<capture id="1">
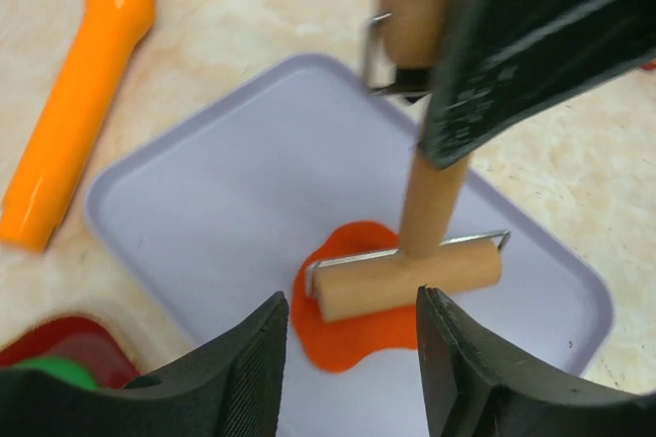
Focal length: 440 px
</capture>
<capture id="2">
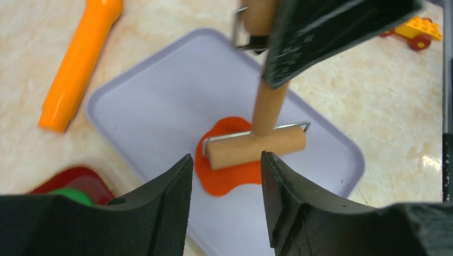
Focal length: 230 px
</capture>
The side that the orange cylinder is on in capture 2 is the left.
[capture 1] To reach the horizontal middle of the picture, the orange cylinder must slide right.
